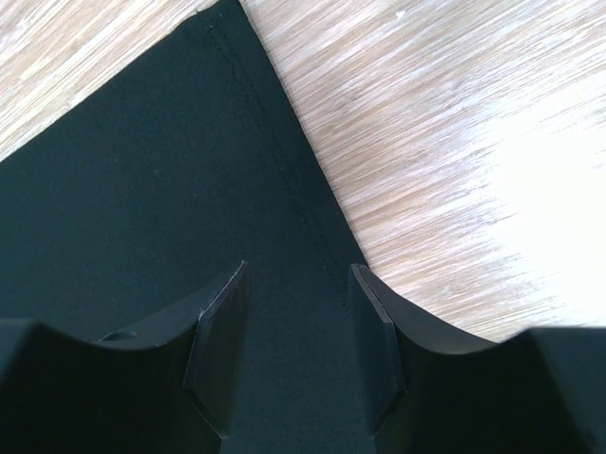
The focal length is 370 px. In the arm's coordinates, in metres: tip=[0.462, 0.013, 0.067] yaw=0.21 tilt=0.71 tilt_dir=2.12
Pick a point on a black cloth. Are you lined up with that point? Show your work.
Black cloth: pixel (182, 172)
Going straight down, the gripper lands at: (325, 241)
Gap right in the picture ≈ -0.083 m
Gap up in the picture ≈ 0.035 m
Picture right, in the arm's axes = (cos(yaw), sin(yaw)) = (cos(0.21), sin(0.21)) = (0.978, 0.208)
Picture up, in the arm's axes = (-sin(yaw), cos(yaw)) = (-0.208, 0.978)
Move = gap right · picture right + gap up · picture up = -0.083 · (0.978, 0.208) + 0.035 · (-0.208, 0.978) = (-0.088, 0.017) m
New position = tip + move = (0.462, 0.013) + (-0.088, 0.017) = (0.374, 0.030) m
Length of the move = √((-0.088)² + 0.017²) = 0.090 m
Lined up (within 0.02 m)? 0.090 ≥ 0.02, so no
